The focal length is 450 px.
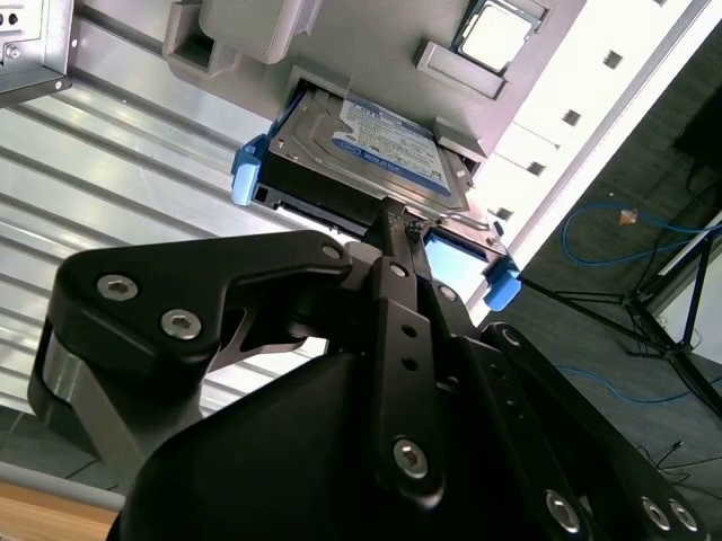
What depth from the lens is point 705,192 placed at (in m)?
1.15

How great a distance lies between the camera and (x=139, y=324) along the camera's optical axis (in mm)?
69

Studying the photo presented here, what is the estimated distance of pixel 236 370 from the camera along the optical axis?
42.7cm

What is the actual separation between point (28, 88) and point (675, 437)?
6.958 ft

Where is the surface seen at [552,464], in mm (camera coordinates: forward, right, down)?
(73, 32, 32)

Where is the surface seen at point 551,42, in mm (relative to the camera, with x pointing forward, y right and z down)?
(266, 115, -136)

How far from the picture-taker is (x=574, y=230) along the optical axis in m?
1.23

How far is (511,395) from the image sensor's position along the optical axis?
86 mm

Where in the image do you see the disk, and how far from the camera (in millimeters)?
(362,147), 200 millimeters

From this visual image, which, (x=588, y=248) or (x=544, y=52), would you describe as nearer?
(x=544, y=52)

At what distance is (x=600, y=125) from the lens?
29.9 cm

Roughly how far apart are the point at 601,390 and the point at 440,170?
1.62 m

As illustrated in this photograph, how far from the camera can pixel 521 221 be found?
338mm

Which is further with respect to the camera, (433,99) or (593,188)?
(593,188)

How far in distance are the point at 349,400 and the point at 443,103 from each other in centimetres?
25.1

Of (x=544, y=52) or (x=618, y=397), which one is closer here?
(x=544, y=52)

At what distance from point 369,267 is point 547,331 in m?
1.45

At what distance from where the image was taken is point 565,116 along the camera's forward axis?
0.974ft
